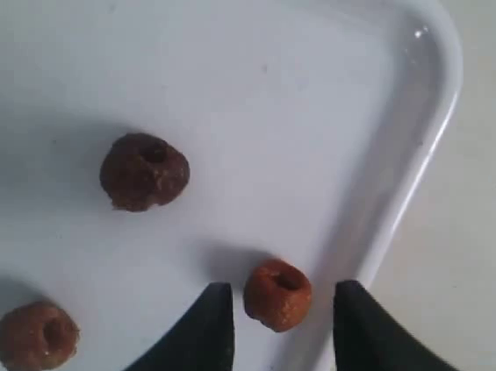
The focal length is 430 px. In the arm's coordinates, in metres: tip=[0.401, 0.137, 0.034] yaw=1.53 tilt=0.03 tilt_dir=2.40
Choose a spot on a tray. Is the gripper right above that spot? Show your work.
Tray: pixel (263, 80)
Where the gripper would land: (279, 236)
Error right in the picture ≈ -0.006 m
Error up in the picture ≈ 0.059 m
Picture right, in the arm's axes = (cos(yaw), sin(yaw)) = (cos(1.53), sin(1.53)) = (0.041, 0.999)
Picture up, in the arm's axes = (-sin(yaw), cos(yaw)) = (-0.999, 0.041)
Move = error right * picture right + error up * picture up = -0.006 * (0.041, 0.999) + 0.059 * (-0.999, 0.041) = (-0.059, -0.004) m
New position = tip + move = (0.401, 0.137) + (-0.059, -0.004) = (0.342, 0.133) m
Distance to move = sqrt((-0.059)^2 + (-0.004)^2) = 0.059 m
Lined up (within 0.02 m)? 0.059 >= 0.02, so no
